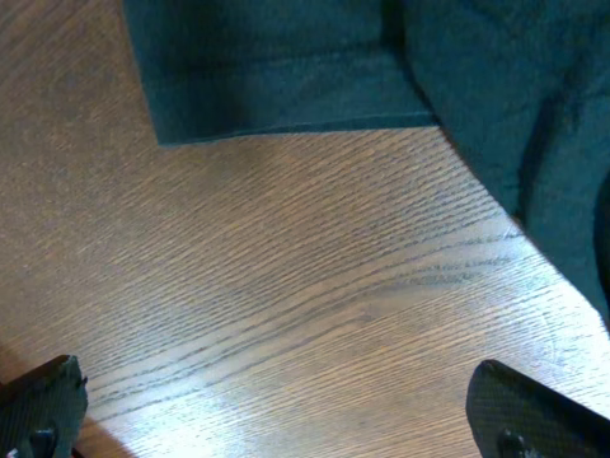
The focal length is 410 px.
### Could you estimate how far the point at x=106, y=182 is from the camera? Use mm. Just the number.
176

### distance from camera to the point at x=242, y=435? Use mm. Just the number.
224

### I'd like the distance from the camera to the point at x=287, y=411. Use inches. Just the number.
8.4

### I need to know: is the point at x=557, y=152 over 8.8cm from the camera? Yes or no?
Yes

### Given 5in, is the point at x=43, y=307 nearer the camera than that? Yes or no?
No

